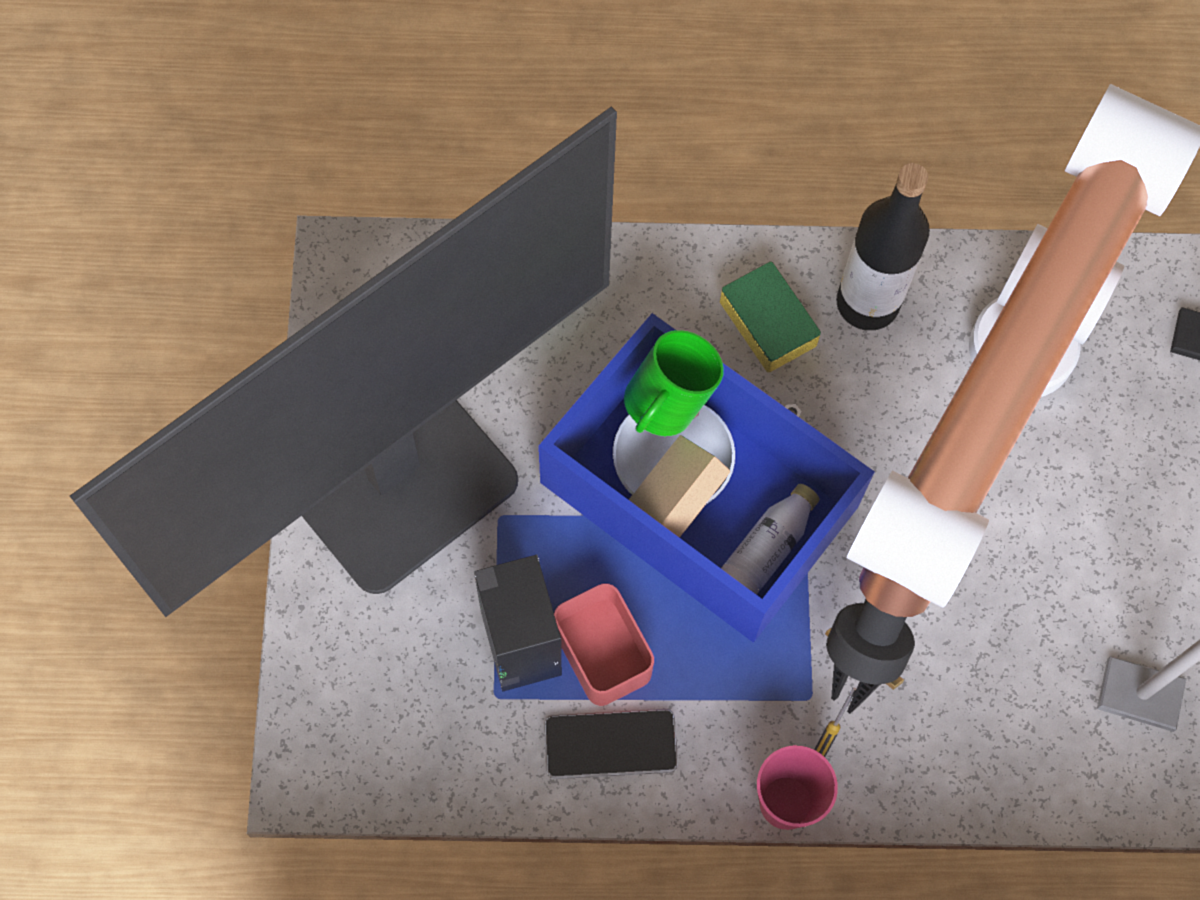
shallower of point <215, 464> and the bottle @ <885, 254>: point <215, 464>
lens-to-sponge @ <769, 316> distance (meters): 2.09
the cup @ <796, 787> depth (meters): 1.93
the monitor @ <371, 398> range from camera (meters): 1.77
